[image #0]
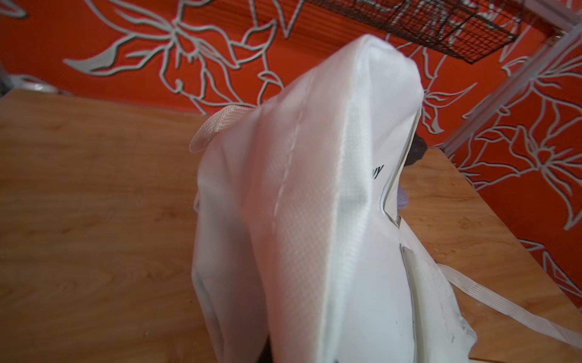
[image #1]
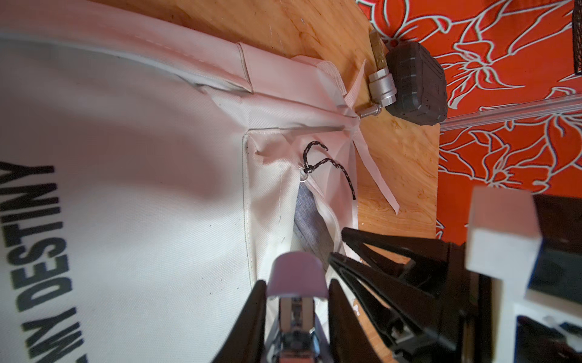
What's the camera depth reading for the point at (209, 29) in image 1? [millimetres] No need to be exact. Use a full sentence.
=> The distance between the lens and the point at (209, 29) in image 1 is 208 millimeters.
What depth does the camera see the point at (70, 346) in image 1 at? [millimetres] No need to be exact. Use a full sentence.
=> The camera sees the point at (70, 346) in image 1 at a depth of 111 millimeters.
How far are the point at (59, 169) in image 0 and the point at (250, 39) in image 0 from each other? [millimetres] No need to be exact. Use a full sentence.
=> As the crow flies, the point at (59, 169) in image 0 to the point at (250, 39) in image 0 is 378 millimeters.
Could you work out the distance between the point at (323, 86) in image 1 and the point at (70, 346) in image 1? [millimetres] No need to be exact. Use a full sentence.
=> In the real scene, the point at (323, 86) in image 1 and the point at (70, 346) in image 1 are separated by 292 millimeters, point to point.
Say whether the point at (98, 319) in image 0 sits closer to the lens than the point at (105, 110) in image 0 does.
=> Yes.
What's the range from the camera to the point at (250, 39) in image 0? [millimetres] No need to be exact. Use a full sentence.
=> The distance between the camera and the point at (250, 39) in image 0 comes out to 416 millimeters.
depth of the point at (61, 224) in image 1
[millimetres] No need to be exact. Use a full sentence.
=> The distance between the camera and the point at (61, 224) in image 1 comes out to 108 millimeters.
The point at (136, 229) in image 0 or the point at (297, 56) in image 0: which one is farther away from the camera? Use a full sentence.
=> For the point at (136, 229) in image 0 versus the point at (297, 56) in image 0, the deeper object is the point at (297, 56) in image 0.
